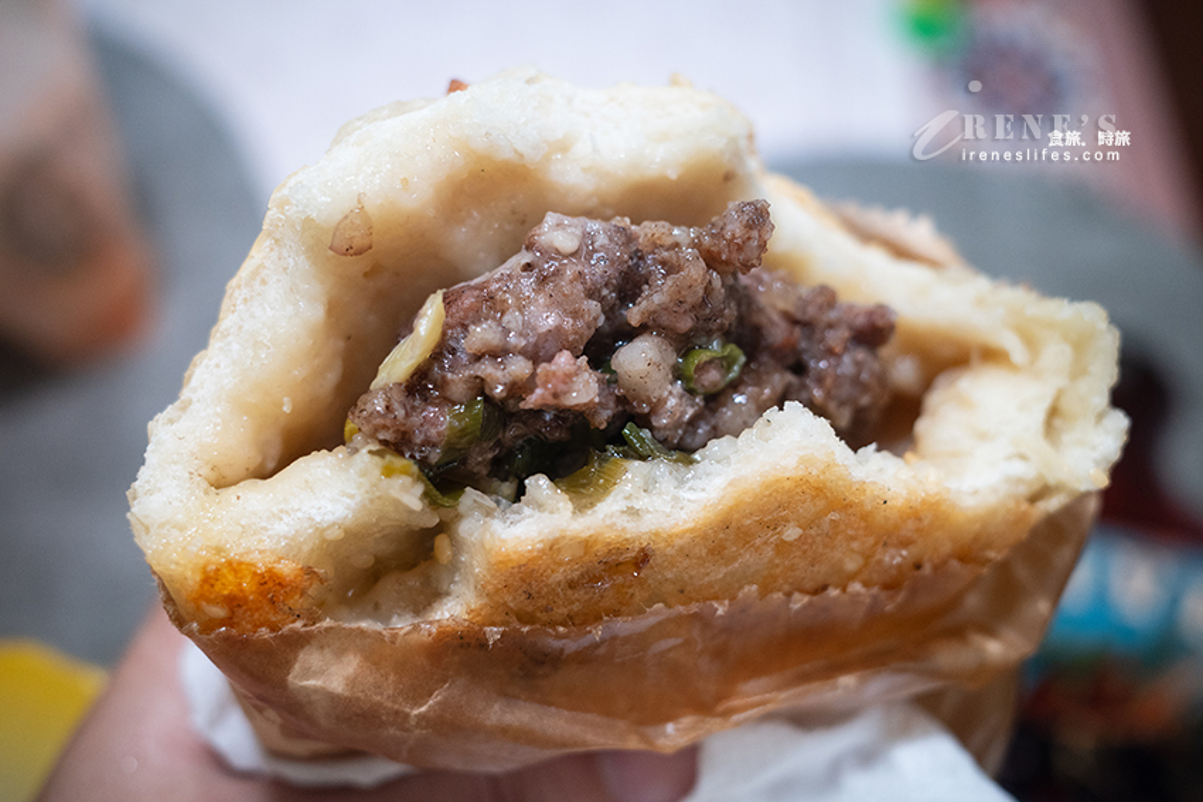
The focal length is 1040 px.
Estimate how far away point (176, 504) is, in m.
0.091
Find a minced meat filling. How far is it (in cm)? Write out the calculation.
Position in the image: (626, 350)
Endpoints: (358, 401), (889, 311)
Apparent span = sqrt((889 - 358)^2 + (401 - 311)^2) = 539 px
Physical span ≈ 5.2 cm
Depth = focal length * physical span / apparent span = 1040 * 5.2 / 539 = 10.0 cm
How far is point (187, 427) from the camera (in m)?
0.092
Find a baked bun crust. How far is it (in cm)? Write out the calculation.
Position in the image: (661, 538)
Endpoints: (152, 460), (1107, 467)
Apparent span = sqrt((1107 - 152)^2 + (467 - 460)^2) = 955 px
Physical span ≈ 9.2 cm
Depth = focal length * physical span / apparent span = 1040 * 9.2 / 955 = 10.0 cm
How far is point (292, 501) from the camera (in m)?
0.092
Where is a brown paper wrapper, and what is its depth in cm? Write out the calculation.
Position in the image: (655, 664)
Endpoints: (245, 706), (1045, 621)
Apparent span = sqrt((1045 - 245)^2 + (706 - 621)^2) = 805 px
Physical span ≈ 8.2 cm
Depth = focal length * physical span / apparent span = 1040 * 8.2 / 805 = 10.6 cm
